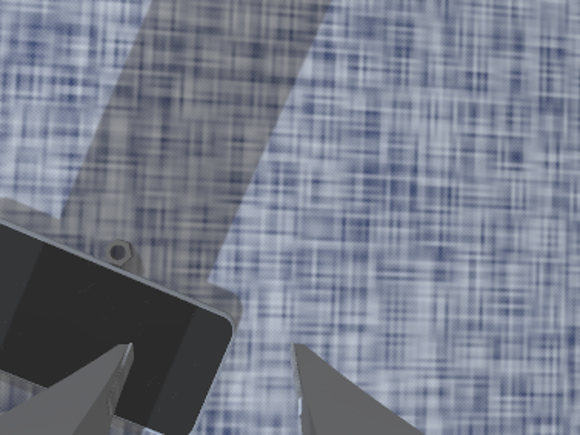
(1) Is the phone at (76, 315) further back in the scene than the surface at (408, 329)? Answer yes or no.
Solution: No.
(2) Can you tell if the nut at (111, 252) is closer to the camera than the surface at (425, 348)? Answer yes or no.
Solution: Yes.
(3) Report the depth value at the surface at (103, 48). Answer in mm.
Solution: Estimated at 230 mm.
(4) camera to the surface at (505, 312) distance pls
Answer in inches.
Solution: It's 10.5 in away.
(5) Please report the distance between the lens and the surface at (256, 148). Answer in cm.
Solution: It's about 24.3 cm away.
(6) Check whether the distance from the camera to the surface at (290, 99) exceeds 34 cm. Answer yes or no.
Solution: No.
